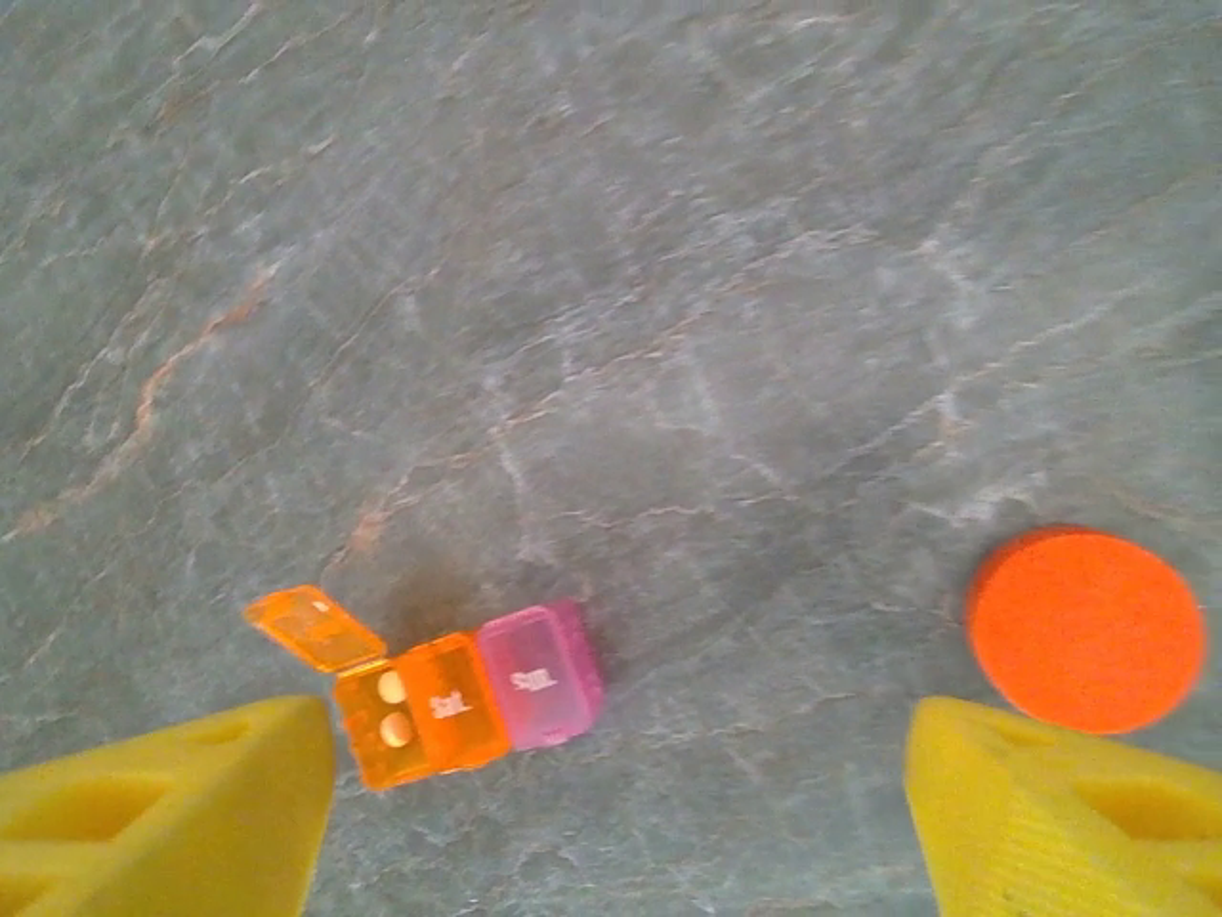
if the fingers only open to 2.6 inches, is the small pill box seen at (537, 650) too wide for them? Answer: no
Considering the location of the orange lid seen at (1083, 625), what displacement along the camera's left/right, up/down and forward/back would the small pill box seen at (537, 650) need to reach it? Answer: right: 5.6 inches / up: 0.6 inches / back: 1.5 inches
